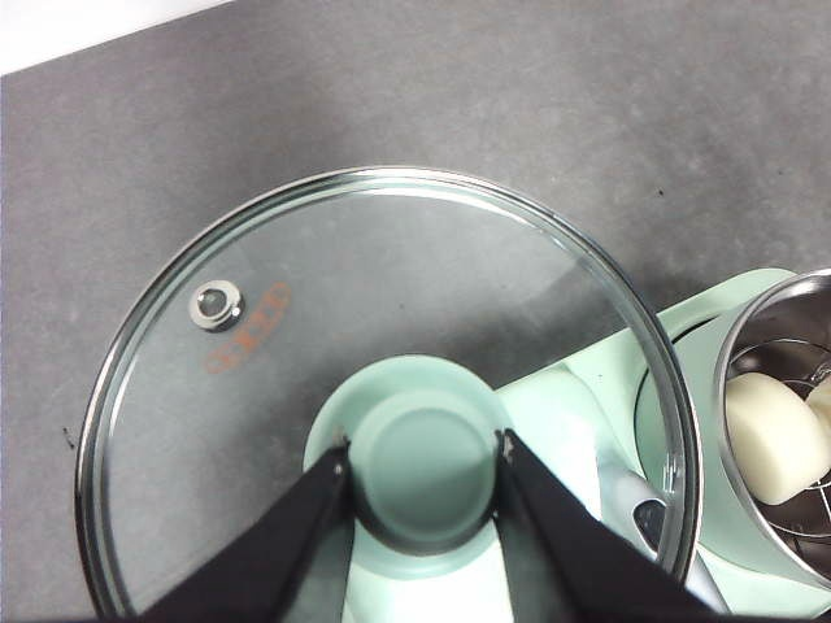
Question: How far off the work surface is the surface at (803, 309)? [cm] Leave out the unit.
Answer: 11.8

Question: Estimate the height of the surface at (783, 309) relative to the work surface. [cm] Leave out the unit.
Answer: 11.5

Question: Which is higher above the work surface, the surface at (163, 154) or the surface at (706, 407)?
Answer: surface at (706, 407)

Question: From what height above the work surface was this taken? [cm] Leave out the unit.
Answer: 40.6

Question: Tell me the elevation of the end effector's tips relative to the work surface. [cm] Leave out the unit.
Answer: 28.0

